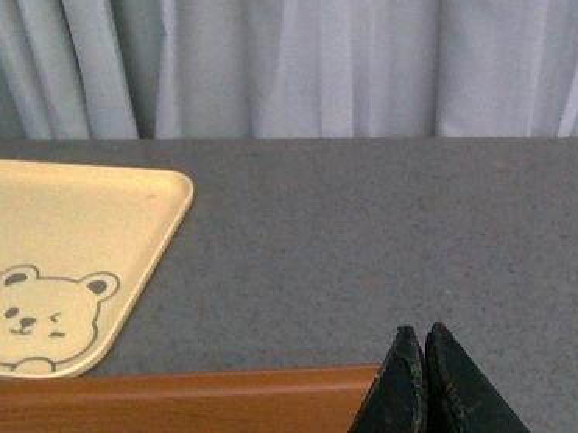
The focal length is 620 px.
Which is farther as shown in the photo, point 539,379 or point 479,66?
point 479,66

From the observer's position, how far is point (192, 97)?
0.615m

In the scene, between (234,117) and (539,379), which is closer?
(539,379)

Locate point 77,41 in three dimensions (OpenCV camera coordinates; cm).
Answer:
(-18.9, -15.9, 58.5)

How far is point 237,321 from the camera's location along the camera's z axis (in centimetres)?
43.4

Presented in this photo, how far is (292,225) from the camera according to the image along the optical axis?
516 mm

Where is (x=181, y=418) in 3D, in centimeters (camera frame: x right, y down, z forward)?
(-6.1, 11.7, 37.3)

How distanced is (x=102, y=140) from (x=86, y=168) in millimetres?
66

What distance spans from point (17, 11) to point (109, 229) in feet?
0.719

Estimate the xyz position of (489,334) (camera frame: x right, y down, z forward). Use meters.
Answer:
(0.134, 0.079, 0.402)

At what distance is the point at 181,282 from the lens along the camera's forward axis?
0.469 metres

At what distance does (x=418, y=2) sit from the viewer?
1.769 feet

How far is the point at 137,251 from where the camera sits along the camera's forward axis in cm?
50.3

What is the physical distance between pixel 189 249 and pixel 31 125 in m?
0.258

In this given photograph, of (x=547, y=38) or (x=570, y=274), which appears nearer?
(x=570, y=274)

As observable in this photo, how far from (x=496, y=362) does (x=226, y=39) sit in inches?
14.60

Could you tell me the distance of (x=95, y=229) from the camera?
1.739ft

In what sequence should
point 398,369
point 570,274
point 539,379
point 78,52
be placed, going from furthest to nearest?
1. point 78,52
2. point 570,274
3. point 539,379
4. point 398,369

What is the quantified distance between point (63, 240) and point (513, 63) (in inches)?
16.06

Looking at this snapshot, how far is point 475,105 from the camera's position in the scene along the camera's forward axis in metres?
0.570

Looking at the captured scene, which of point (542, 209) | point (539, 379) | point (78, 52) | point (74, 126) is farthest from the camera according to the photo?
point (74, 126)

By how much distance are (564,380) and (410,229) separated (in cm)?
17.6

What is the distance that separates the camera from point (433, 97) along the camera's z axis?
59.5 centimetres
